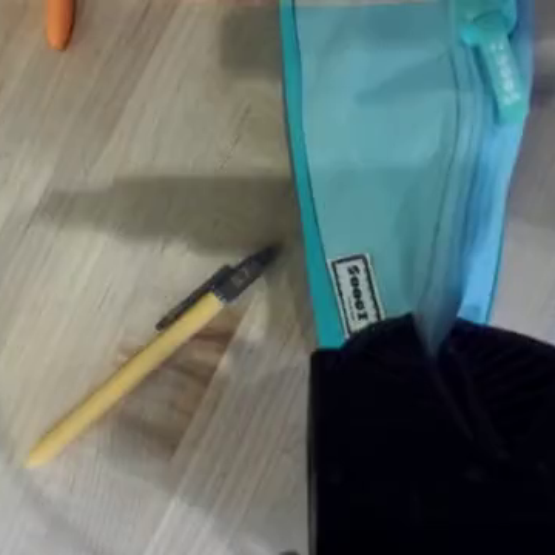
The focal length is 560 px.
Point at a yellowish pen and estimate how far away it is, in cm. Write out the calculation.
Location: (139, 370)
Endpoints: (26, 459), (272, 244)
Size in pixels = √((272 − 26)² + (459 − 244)²) = 327 px
Actual size ≈ 14.8 cm
Depth = focal length × actual size / size in pixels = 560 × 14.8 / 327 = 25.3 cm
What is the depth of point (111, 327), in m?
0.258
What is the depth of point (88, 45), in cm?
25.3
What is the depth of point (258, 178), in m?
0.263
